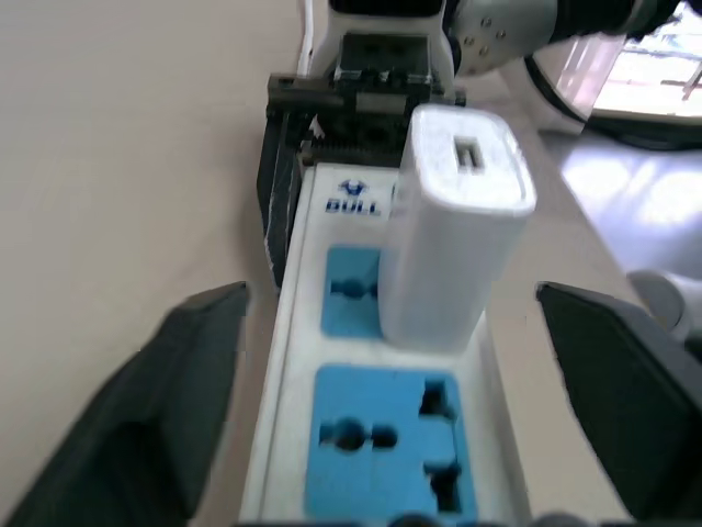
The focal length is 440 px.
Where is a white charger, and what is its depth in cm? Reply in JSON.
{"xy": [464, 200], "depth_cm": 8.5}
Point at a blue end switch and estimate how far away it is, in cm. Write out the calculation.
Position in the image: (388, 447)
Edges: (310, 442), (466, 445)
Span in the image = √((466 − 310)² + (445 − 442)²) = 156 px
Physical span ≈ 3.4 cm
Depth = focal length × physical span ÷ span in the image = 440 × 3.4 ÷ 156 = 9.6 cm
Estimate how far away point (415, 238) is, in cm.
9.3
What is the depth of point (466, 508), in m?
0.088
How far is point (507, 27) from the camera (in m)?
0.240
